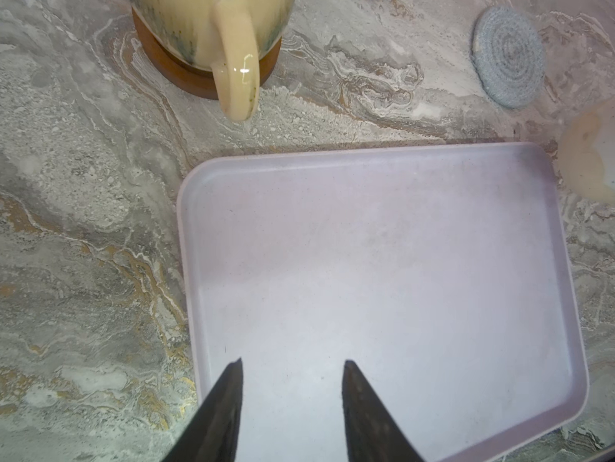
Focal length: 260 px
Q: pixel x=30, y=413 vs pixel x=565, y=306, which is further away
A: Pixel x=565, y=306.
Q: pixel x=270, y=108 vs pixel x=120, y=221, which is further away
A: Pixel x=270, y=108.
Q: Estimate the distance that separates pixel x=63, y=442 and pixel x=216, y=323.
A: 4.4 inches.
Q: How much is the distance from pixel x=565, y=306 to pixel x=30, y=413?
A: 18.6 inches.
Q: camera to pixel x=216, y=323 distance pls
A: 7.3 inches.
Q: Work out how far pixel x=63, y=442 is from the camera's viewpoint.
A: 6.1 inches.
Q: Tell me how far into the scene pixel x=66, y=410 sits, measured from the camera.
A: 6.2 inches.
